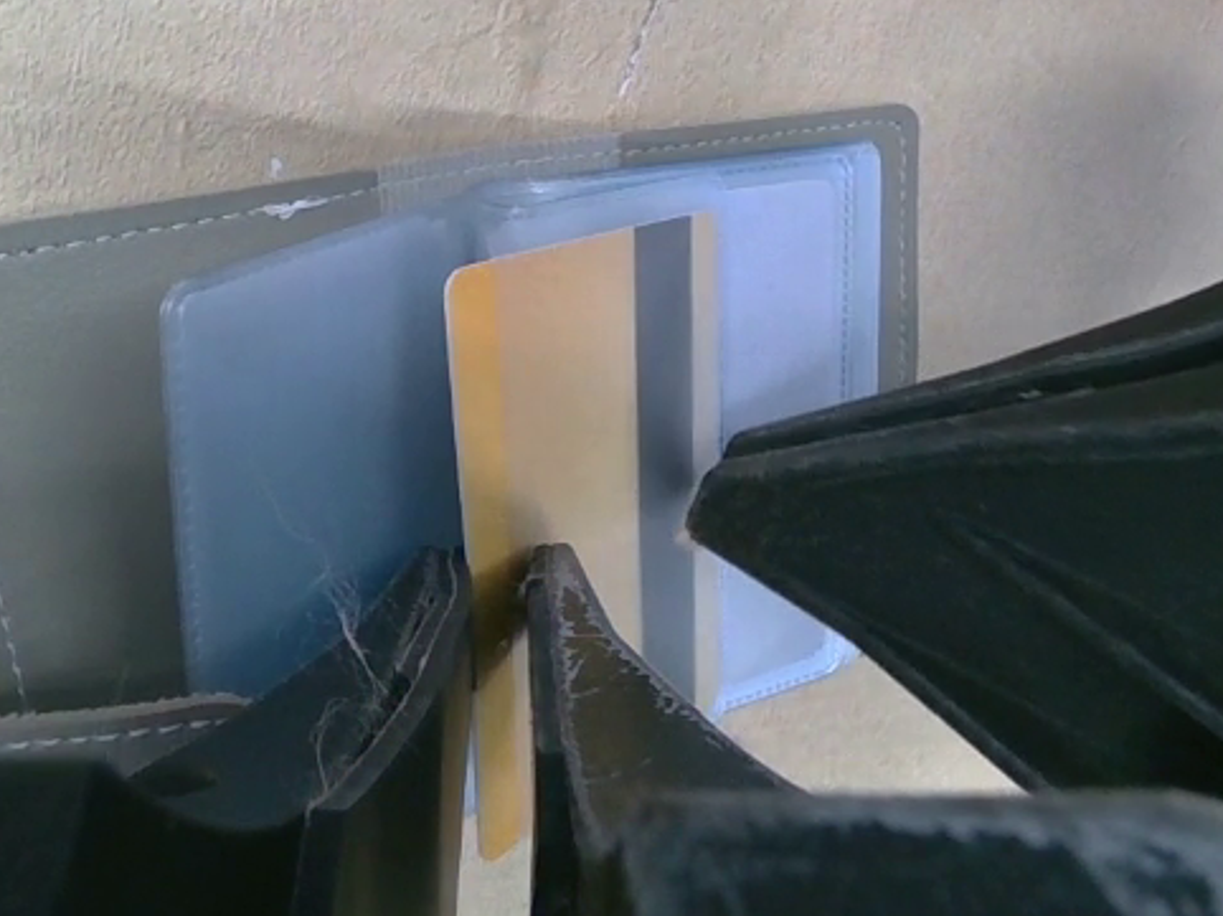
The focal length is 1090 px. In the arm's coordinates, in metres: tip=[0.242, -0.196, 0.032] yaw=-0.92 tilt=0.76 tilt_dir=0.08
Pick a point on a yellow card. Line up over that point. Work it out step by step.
Yellow card: at (582, 318)
Spot straight below the gripper: (438, 521)
Offset right in the picture ≈ 0.012 m
Offset up in the picture ≈ 0.034 m
Picture right, in the arm's axes = (cos(yaw), sin(yaw)) = (cos(-0.92), sin(-0.92)) = (0.606, -0.796)
Picture up, in the arm's axes = (-sin(yaw), cos(yaw)) = (0.796, 0.606)
Move = offset right × picture right + offset up × picture up = 0.012 × (0.606, -0.796) + 0.034 × (0.796, 0.606) = (0.034, 0.011) m
Target = tip + move = (0.242, -0.196) + (0.034, 0.011) = (0.276, -0.185) m
Length of the move = √(0.034² + 0.011²) = 0.036 m
Already lined up (within 0.02 m)? 0.036 ≥ 0.02, so no
